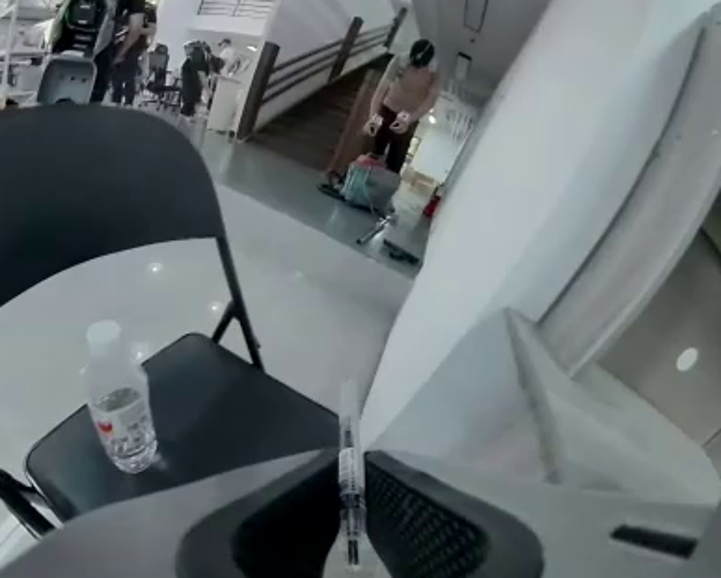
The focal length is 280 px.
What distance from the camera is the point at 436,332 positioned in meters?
0.61

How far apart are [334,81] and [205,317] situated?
16.231 ft

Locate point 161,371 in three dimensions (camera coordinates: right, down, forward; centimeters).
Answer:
(-33.8, 13.5, 39.9)

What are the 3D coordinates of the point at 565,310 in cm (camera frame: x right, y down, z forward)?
(28.1, 2.4, 33.7)

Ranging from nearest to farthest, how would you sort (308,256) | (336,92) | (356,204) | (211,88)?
(308,256) < (356,204) < (211,88) < (336,92)

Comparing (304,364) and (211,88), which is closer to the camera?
(304,364)

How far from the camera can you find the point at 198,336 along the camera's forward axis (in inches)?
19.76

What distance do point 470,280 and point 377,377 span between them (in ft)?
2.08

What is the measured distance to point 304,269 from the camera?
170.4cm

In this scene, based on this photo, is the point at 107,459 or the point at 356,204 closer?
the point at 107,459

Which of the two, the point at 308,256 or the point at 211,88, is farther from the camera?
the point at 211,88

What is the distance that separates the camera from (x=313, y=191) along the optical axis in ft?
7.83

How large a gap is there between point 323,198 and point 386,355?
1.62m

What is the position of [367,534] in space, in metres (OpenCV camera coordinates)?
(0.004, 0.096, 0.087)

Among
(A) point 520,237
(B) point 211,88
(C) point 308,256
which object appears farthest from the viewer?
(B) point 211,88

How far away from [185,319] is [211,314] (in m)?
0.12

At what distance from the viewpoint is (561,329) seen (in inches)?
12.92

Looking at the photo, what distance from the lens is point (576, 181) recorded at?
0.31 metres

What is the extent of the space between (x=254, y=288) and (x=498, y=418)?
4.228ft

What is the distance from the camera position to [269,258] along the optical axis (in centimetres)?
171.0

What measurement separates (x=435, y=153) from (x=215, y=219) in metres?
4.56

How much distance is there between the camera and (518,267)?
0.38 m

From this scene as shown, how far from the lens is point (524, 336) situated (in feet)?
1.08
